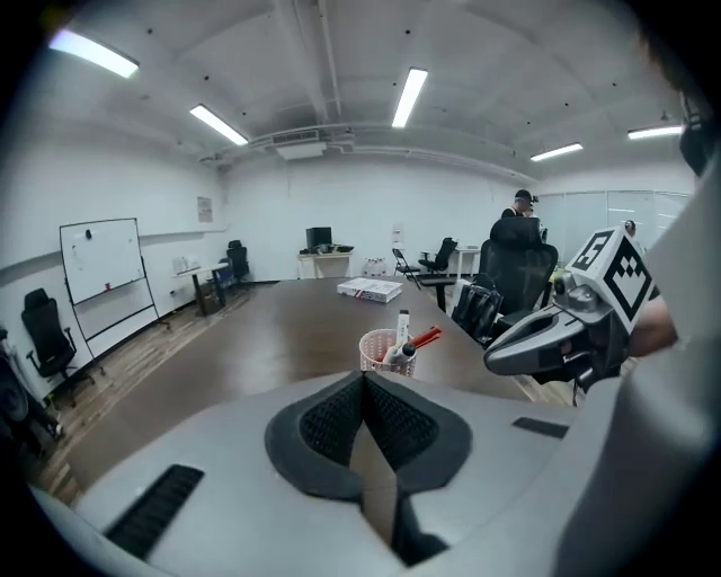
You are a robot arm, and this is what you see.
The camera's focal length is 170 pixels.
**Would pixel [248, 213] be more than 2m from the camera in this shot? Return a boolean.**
true

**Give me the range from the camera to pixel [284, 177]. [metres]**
3.36m

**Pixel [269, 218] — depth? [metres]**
3.57m

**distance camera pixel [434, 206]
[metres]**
3.59m

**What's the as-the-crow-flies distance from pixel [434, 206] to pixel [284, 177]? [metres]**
3.57m

